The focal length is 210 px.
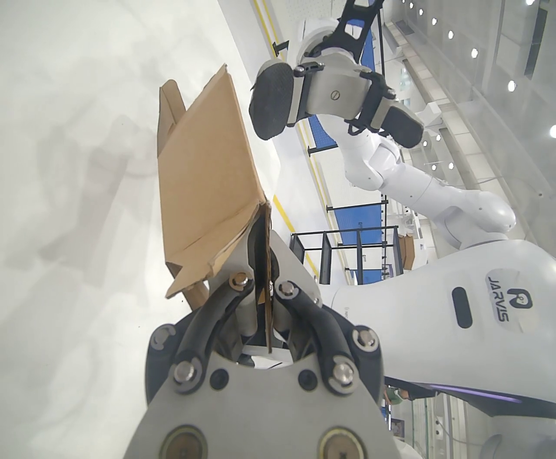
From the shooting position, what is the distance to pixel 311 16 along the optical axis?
206.2 centimetres

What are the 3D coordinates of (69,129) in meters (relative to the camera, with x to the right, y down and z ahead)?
(-0.191, -0.101, 0.188)

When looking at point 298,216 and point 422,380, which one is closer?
point 422,380

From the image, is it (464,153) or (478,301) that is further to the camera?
(464,153)

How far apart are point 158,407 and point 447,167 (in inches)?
240.08

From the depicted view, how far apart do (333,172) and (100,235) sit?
3825 mm

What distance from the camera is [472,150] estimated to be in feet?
12.719

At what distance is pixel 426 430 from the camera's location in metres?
3.498

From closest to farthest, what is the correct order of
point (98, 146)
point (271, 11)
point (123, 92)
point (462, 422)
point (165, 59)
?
point (98, 146), point (123, 92), point (165, 59), point (271, 11), point (462, 422)

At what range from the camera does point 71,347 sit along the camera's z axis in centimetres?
17.8

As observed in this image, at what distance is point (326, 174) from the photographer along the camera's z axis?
3.683 metres

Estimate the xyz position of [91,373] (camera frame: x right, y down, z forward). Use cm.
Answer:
(-17.1, 13.8, 19.0)

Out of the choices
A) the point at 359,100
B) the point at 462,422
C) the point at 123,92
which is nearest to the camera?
the point at 359,100

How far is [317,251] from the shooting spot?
3123mm

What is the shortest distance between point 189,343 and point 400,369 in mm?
504

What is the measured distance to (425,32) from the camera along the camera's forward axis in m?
4.396

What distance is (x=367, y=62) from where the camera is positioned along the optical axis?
219.5 cm

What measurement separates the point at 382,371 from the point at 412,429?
5.732 meters

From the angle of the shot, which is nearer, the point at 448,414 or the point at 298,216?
the point at 298,216

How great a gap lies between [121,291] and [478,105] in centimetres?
615.0

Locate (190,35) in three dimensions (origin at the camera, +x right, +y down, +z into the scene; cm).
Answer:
(-13.3, -35.0, 34.7)

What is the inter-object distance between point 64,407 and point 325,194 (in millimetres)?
4026

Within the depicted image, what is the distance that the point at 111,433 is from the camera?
196 millimetres
